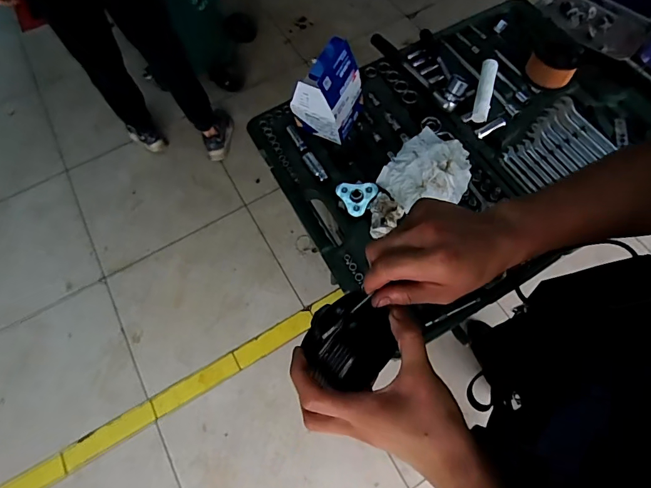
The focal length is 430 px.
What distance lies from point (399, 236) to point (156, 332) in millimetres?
1440

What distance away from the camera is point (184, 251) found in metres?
1.75

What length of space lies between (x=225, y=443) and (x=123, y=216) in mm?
939

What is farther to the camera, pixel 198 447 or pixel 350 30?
pixel 350 30

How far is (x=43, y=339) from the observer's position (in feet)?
5.24

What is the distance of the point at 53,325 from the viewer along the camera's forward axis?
1.61 metres

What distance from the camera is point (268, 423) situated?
4.726 feet

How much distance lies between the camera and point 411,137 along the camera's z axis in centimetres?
77.7

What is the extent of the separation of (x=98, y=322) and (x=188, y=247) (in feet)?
1.33

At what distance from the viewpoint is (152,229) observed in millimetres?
1762

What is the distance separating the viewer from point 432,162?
2.379ft

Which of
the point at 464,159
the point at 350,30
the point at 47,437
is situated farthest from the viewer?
the point at 350,30

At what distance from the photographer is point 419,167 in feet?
2.31

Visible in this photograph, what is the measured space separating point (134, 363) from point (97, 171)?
2.769ft

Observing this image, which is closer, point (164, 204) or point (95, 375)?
point (95, 375)

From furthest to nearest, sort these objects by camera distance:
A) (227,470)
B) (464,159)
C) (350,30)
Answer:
(350,30) → (227,470) → (464,159)

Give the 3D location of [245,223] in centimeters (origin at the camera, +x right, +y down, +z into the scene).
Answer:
(-31.4, -8.2, 175.0)

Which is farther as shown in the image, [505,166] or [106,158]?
[106,158]

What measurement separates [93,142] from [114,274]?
84.4cm

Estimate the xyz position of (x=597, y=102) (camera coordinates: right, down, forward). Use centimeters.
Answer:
(52.8, -27.4, 78.1)

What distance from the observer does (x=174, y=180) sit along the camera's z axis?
1818 mm

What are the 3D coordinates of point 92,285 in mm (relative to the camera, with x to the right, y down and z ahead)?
(-865, 156, 1692)

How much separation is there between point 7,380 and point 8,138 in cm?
103.9
